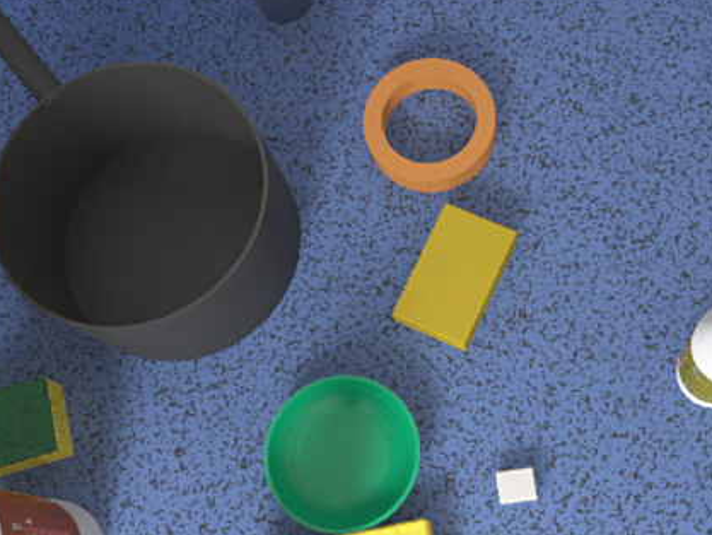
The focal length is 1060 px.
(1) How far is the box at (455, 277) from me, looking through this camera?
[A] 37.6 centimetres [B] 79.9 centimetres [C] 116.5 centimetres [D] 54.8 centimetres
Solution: [B]
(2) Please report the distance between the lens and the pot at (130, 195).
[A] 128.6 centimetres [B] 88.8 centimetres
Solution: [B]
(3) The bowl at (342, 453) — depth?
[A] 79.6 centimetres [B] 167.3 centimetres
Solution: [A]
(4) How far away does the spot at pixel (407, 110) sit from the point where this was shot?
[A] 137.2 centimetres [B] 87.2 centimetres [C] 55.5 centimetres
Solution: [B]
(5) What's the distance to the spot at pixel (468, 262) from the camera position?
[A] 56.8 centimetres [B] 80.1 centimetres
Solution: [B]
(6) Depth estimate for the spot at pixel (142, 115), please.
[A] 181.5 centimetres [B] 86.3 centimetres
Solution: [B]
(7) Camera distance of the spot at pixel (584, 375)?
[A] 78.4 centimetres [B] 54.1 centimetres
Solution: [A]
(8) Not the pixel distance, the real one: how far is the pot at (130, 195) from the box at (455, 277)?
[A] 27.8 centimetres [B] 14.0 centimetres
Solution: [A]
